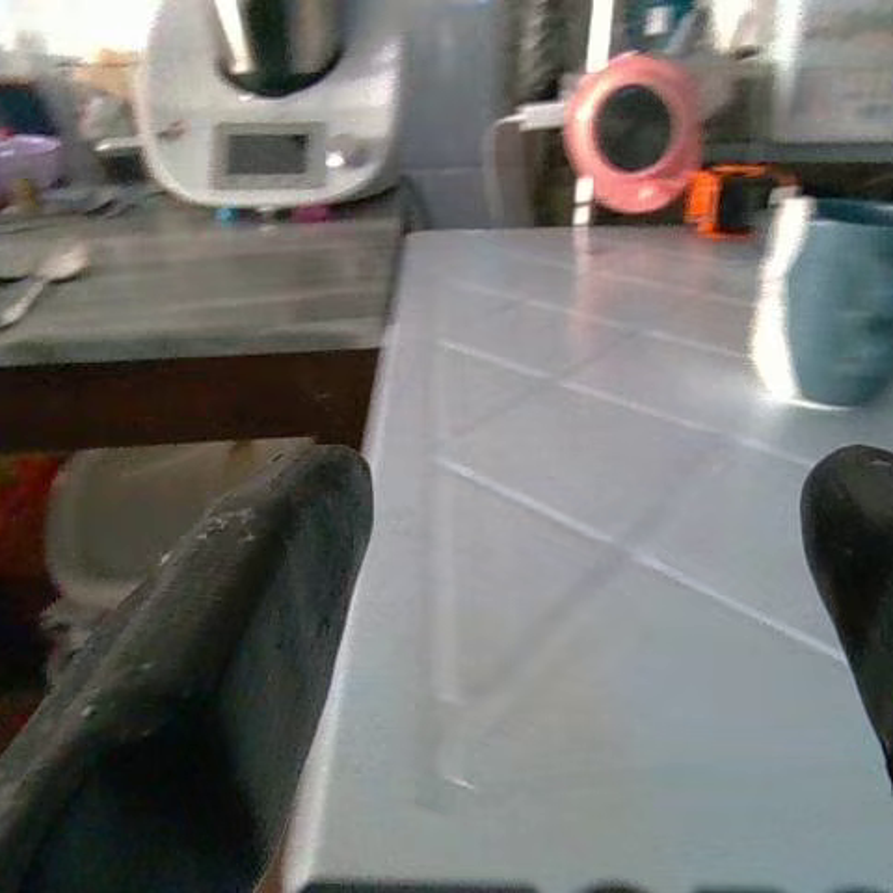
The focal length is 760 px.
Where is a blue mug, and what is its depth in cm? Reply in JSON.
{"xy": [845, 268], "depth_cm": 33.0}
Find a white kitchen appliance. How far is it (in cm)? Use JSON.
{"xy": [266, 101], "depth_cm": 83.8}
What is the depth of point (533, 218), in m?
1.021
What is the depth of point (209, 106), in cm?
83.4
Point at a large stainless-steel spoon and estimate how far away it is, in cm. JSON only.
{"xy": [64, 265], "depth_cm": 61.2}
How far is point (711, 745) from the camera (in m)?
0.184
